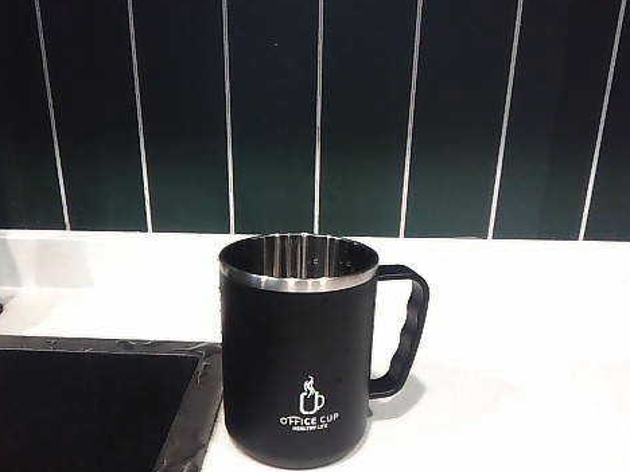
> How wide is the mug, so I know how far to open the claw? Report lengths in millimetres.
Approximately 114 millimeters.
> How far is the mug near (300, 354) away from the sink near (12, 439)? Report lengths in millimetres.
Approximately 298 millimeters.
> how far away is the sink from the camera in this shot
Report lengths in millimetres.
Approximately 485 millimeters.
